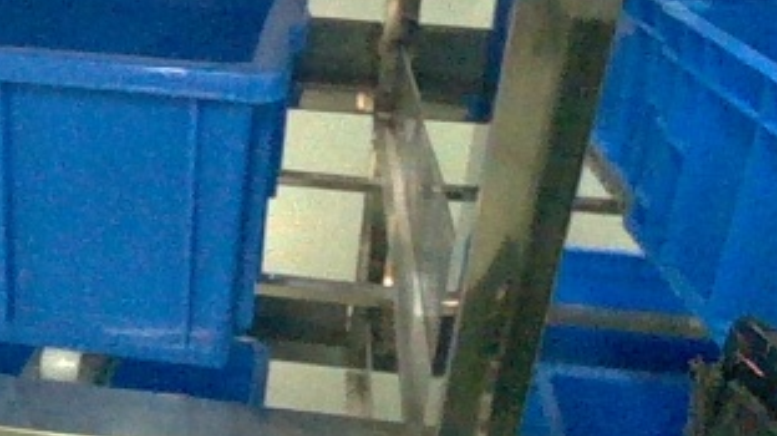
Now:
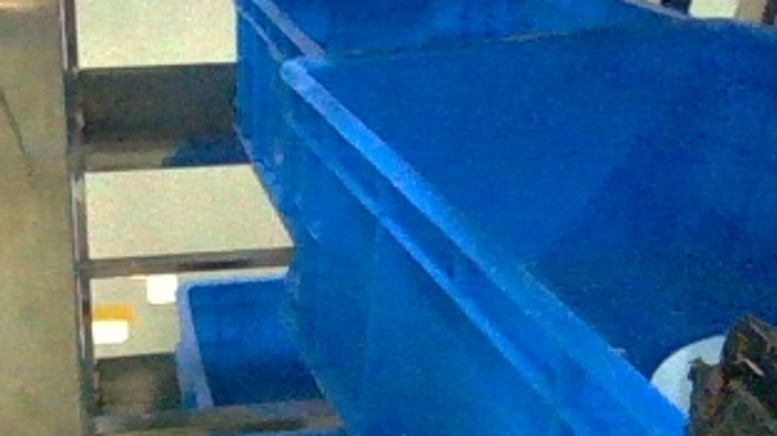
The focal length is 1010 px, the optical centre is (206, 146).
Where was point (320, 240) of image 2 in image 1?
[686, 153]
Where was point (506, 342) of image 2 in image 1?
out of view
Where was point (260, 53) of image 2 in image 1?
hidden
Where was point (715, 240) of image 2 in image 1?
out of view
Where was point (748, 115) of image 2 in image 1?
out of view
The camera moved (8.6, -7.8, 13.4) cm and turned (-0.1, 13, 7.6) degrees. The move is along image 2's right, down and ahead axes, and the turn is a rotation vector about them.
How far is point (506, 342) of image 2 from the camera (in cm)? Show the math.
Same point in image 1: out of view, so can't triangulate
Estimated depth ≈ 36.2 cm
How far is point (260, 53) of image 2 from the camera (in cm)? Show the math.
Same point in image 1: hidden, so can't triangulate
Estimated depth ≈ 86.1 cm
